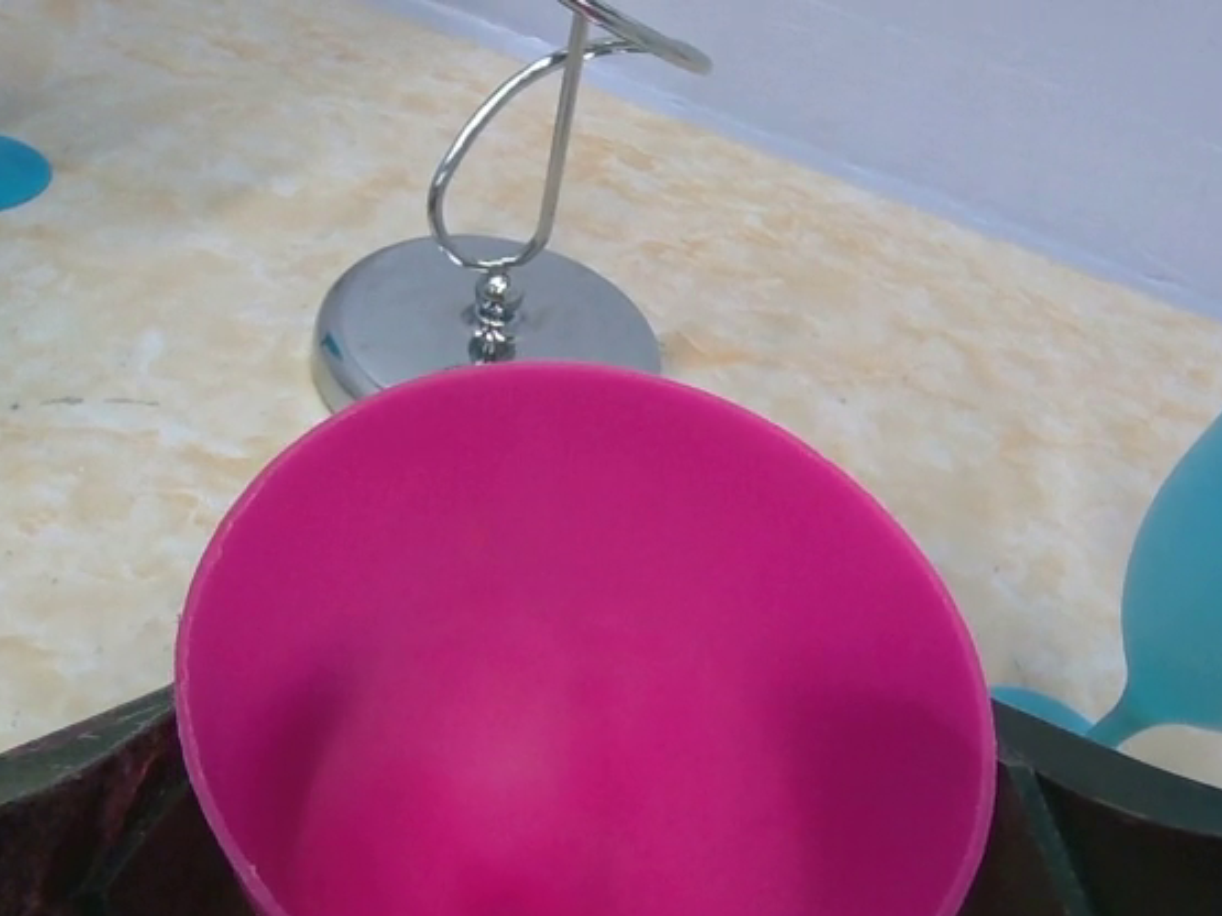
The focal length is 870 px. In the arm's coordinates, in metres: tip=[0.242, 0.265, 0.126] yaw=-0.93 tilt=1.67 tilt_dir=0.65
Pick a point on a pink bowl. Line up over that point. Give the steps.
Pink bowl: pixel (595, 705)
Going straight down, the gripper lands at: (572, 652)
Offset right in the picture ≈ 0.004 m
Offset up in the picture ≈ -0.012 m
Picture right, in the arm's axes = (cos(yaw), sin(yaw)) = (cos(-0.93), sin(-0.93)) = (0.598, -0.802)
Picture up, in the arm's axes = (-sin(yaw), cos(yaw)) = (0.802, 0.598)
Move = offset right × picture right + offset up × picture up = 0.004 × (0.598, -0.802) + (-0.012) × (0.802, 0.598) = (-0.007, -0.010) m
New position = tip + move = (0.242, 0.265) + (-0.007, -0.010) = (0.235, 0.255) m
Length of the move = √((-0.007)² + (-0.010)²) = 0.012 m
Lined up before the move (within 0.02 m)? 0.012 < 0.02, so yes
